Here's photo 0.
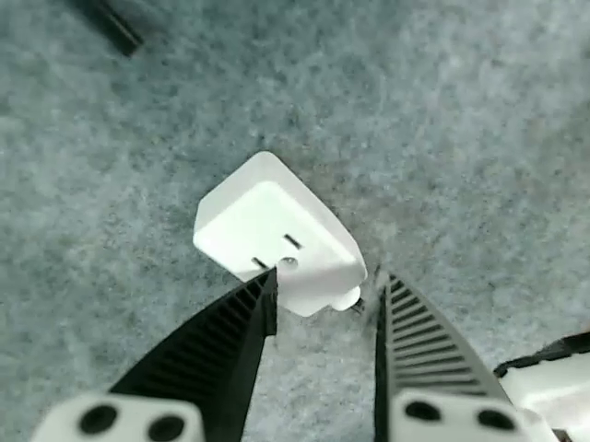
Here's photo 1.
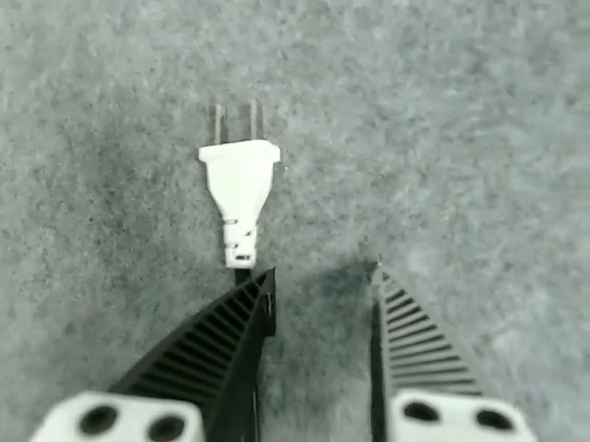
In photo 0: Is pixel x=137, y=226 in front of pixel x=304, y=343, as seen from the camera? yes
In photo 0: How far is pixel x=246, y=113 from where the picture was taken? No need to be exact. 10 centimetres
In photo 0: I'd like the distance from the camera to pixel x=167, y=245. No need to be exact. 12 centimetres
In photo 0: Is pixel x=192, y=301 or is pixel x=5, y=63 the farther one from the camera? pixel x=192, y=301
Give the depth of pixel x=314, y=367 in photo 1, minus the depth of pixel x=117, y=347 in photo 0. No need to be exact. -3 centimetres
